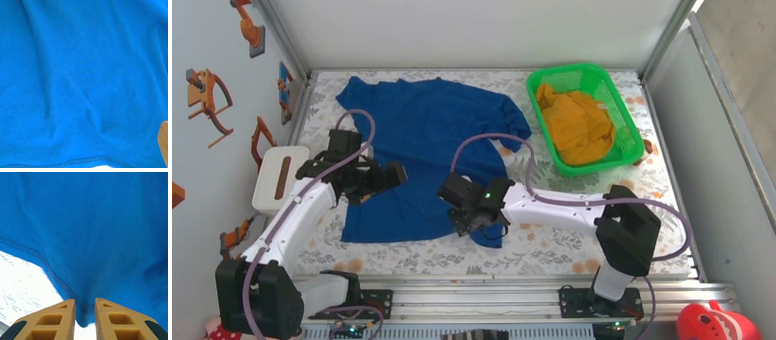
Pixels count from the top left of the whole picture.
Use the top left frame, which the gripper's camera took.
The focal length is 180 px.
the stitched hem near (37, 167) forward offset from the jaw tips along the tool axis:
7.0 cm.
